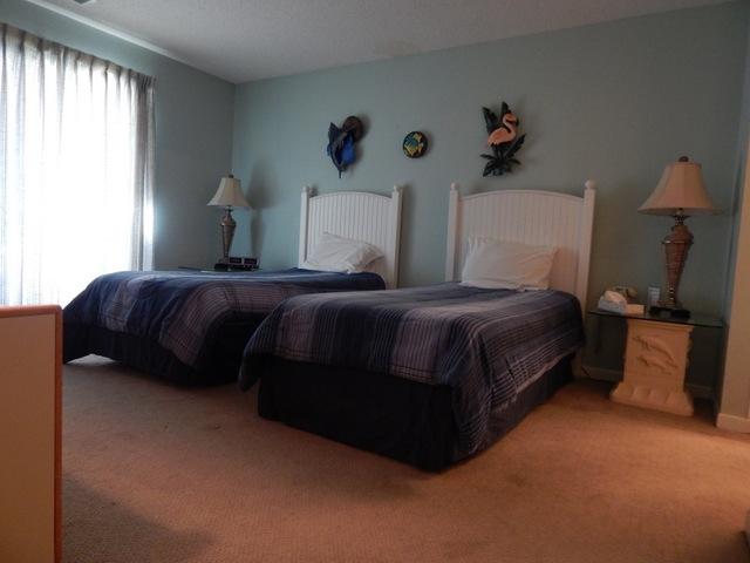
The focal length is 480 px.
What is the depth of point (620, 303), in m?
2.869
